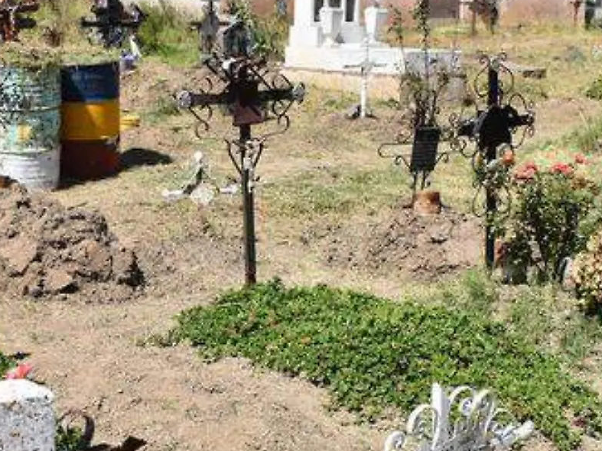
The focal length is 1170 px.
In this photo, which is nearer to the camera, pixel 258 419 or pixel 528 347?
pixel 258 419

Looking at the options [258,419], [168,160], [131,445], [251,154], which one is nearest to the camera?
[131,445]

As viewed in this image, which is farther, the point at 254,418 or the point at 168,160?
the point at 168,160

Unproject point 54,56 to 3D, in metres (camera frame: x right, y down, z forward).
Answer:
(-2.46, -1.68, 11.63)

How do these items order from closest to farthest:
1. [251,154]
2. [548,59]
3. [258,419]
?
1. [258,419]
2. [251,154]
3. [548,59]

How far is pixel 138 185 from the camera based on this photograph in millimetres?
11345

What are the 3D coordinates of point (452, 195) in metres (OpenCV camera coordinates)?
(1.39, -0.27, 10.95)

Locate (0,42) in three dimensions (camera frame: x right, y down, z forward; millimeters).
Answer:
(-4126, -2515, 15958)

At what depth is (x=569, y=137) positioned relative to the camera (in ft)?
44.6

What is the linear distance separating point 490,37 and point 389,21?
278 centimetres

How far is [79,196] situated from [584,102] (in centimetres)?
849

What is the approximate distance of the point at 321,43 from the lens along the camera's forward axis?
61.1ft

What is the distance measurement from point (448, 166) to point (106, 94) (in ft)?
12.0

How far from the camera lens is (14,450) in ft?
6.91

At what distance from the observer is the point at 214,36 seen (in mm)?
18932

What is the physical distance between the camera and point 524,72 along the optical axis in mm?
18601

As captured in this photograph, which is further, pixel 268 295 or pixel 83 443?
pixel 268 295

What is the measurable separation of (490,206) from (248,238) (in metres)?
1.73

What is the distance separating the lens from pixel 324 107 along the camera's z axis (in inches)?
631

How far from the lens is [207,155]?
13067mm

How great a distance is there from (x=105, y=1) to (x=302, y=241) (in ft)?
46.5

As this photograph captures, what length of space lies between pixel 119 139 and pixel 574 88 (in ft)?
26.8

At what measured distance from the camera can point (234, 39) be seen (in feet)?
56.3
